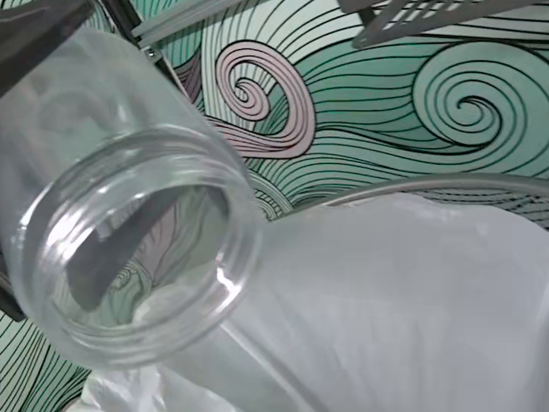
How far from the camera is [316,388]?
36.9cm

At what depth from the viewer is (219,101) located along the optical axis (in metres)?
0.781

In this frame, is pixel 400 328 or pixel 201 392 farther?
pixel 400 328

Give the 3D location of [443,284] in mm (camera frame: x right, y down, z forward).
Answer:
(86, 41, 318)

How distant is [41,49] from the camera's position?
6.42 inches

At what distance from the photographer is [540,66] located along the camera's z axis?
496mm

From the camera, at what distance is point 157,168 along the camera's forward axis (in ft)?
0.488

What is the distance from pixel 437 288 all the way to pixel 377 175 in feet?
1.197

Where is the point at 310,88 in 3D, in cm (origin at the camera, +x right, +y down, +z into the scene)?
(3.5, -13.4, 65.8)

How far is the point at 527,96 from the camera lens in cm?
51.7

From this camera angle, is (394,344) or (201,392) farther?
(394,344)

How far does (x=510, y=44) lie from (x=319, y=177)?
29.2 cm

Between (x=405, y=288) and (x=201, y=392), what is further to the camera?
(x=405, y=288)

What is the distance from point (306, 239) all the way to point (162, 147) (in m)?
0.194

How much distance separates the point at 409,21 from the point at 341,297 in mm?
164

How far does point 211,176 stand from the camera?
0.153 meters

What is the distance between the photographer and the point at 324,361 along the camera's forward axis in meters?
0.364

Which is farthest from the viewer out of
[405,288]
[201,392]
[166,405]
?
[405,288]

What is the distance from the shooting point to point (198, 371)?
0.314 metres

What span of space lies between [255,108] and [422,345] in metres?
0.462

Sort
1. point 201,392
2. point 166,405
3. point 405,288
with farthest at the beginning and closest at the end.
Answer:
point 405,288 > point 201,392 > point 166,405

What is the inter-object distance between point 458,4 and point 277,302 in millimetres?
190

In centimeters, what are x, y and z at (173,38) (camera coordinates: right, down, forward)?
(-15.5, -23.9, 75.9)
